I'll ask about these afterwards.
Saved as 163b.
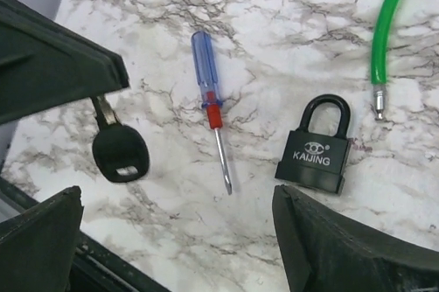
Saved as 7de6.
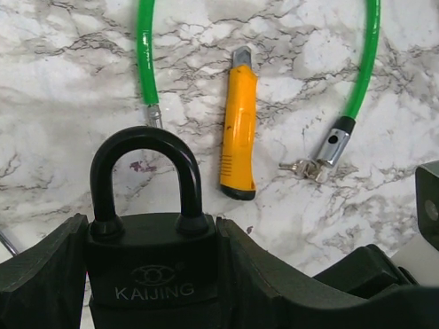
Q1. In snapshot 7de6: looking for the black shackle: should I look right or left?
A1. Left

